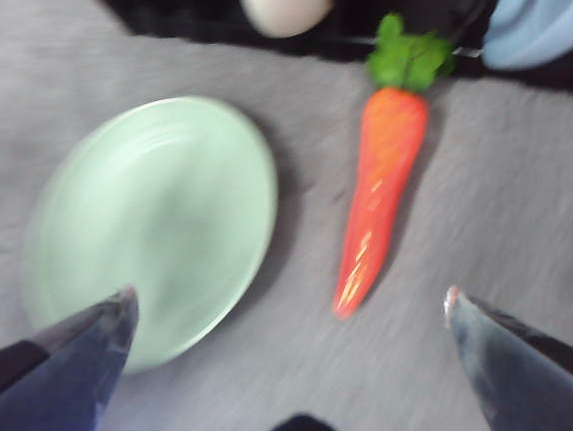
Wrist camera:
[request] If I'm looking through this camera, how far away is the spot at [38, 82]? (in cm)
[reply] It's 46.0 cm away.
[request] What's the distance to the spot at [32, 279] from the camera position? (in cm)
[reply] I'd say 37.2 cm.
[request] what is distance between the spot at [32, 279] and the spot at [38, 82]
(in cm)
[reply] It's about 21.1 cm.
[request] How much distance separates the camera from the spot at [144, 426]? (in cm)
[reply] It's about 29.9 cm away.
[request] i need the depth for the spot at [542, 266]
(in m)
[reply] The camera is 0.253 m from the spot at [542, 266].
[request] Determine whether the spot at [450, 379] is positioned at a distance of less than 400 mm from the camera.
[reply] Yes.
